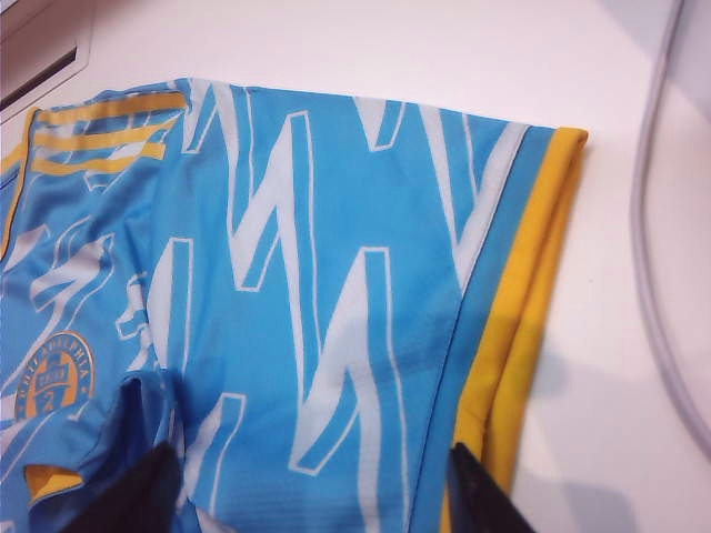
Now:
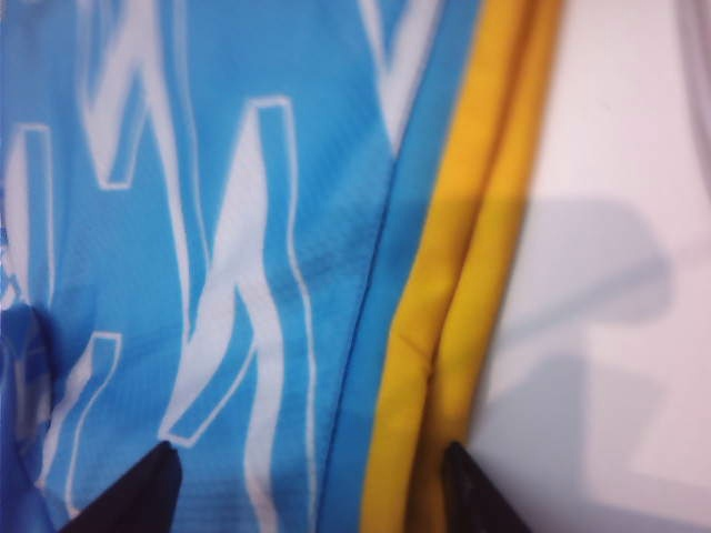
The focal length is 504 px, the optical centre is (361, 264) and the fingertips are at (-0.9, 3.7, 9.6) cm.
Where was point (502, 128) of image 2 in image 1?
[530, 288]
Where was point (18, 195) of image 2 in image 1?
[163, 287]
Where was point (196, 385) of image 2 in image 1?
[312, 434]
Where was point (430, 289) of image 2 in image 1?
[483, 380]
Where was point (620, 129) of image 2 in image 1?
[602, 297]
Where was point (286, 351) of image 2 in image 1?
[382, 414]
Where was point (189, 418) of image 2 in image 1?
[310, 456]
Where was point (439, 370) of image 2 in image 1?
[491, 433]
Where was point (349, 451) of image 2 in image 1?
[432, 481]
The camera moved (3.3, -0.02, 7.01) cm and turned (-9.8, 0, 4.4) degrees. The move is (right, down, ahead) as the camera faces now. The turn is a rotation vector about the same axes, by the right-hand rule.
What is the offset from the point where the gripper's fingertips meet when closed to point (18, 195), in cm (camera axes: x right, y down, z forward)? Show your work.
Same point in image 1: (163, 287)
Lens distortion: small
With the camera's turn undone = (163, 287) rotated by (9.8, 0, -4.4) degrees = (161, 216)
Shift in x = 161 − 18 = 143 px
Pixels from centre = 161 − 361 = -200 px
Depth = (focal length × move right − pixels from centre × move ahead) / shift = (504 × 3.3 − (-200) × 7.01) / 143 = (1663.2 − (-1402)) / 143 = 3065.2 / 143 = 21.4 cm
Right of the camera = (x − centre x) × depth / focal length = (18 − 361) × 21.4 / 504 = -14.6 cm
Down from the camera = (y − centre y) × depth / focal length = (195 − 264) × 21.4 / 504 = -2.9 cm
Offset = (right, down, depth) − fingertips = (-14.6, -2.9, 21.4) − (-0.9, 3.7, 9.6) = (-13.7, -6.6, 11.8) cm
Between the fingers? no
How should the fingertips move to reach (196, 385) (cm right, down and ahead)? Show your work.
Same point in image 1: (312, 434)
Lens distortion: small
With the camera's turn undone = (312, 434) rotated by (9.8, 0, -4.4) degrees = (323, 346)
Shift in x = 323 − 196 = 127 px
Pixels from centre = 323 − 361 = -38 px
Depth = (focal length × move right − pixels from centre × move ahead) / shift = (504 × 3.3 − (-38) × 7.01) / 127 = (1663.2 − (-266.38)) / 127 = 1929.58 / 127 = 15.2 cm
Right of the camera = (x − centre x) × depth / focal length = (196 − 361) × 15.2 / 504 = -5.0 cm
Down from the camera = (y − centre y) × depth / focal length = (385 − 264) × 15.2 / 504 = 3.6 cm
Offset = (right, down, depth) − fingertips = (-5.0, 3.6, 15.2) − (-0.9, 3.7, 9.6) = (-4.1, -0.1, 5.6) cm
Between the fingers? no
